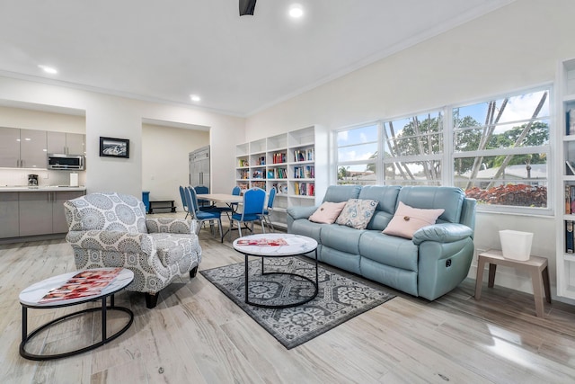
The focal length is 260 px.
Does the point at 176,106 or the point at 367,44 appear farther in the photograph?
the point at 176,106

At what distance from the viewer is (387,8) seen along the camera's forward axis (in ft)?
8.51

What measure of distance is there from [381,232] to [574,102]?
1.81 metres

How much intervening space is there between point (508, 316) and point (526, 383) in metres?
0.80

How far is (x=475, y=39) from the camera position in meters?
2.64

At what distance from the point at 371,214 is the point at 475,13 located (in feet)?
7.57

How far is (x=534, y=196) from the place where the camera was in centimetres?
241

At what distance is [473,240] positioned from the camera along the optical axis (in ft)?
8.46

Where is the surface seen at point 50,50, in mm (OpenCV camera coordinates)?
(-3172, -1890, 3436)

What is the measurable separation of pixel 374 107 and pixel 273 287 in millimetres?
2801

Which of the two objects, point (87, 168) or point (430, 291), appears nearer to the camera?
point (430, 291)

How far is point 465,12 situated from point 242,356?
12.1 ft

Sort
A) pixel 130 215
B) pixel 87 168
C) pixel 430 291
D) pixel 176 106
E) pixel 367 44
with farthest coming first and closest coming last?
pixel 176 106 → pixel 87 168 → pixel 367 44 → pixel 130 215 → pixel 430 291

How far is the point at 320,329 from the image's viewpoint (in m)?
1.76

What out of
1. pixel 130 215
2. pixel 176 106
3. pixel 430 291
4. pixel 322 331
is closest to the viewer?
pixel 322 331

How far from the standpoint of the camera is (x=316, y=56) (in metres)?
3.61

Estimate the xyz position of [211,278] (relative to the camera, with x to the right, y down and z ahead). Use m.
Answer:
(-0.80, 0.91, 2.72)

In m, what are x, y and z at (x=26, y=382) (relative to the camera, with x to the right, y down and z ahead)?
(-1.33, 0.97, 1.30)

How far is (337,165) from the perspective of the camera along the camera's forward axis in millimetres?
4430

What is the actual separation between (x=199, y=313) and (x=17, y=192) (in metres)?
4.50

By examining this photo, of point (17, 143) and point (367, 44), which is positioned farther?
point (17, 143)

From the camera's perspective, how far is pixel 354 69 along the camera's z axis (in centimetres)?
389

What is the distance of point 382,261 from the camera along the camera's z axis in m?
2.39
